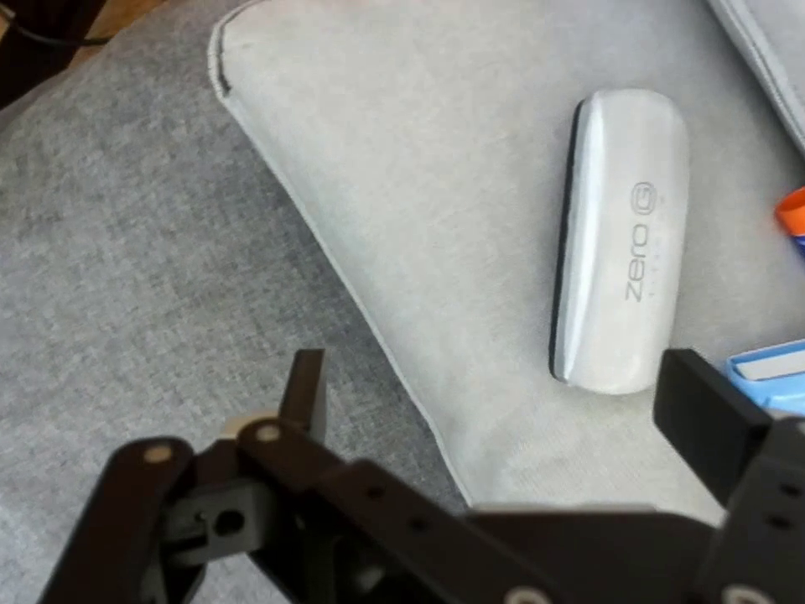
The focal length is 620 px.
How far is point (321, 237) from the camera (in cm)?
41.2
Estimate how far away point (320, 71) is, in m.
0.349
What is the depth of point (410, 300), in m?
0.369
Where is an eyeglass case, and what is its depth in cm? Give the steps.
Location: (628, 244)
Edge pixels: (606, 393), (639, 89)
Apparent span = √((639 - 606)² + (393 - 89)²) = 306 px
True span ≈ 16.0 cm
Depth = focal length × true span / apparent span = 620 × 16.0 / 306 = 32.4 cm
